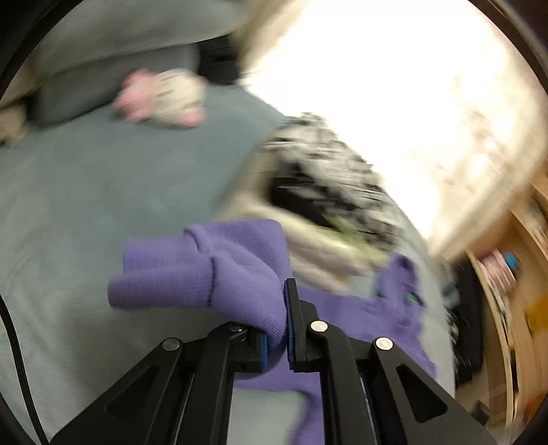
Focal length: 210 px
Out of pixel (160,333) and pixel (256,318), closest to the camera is pixel (256,318).
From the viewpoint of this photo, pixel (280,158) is 0.255 m away.
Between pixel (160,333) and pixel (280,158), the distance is 0.251 m.
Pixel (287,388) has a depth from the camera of 0.208 m.
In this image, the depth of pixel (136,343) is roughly 0.163 m.
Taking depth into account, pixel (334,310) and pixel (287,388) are 0.167 m apart.
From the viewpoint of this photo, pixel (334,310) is 0.337 m away.
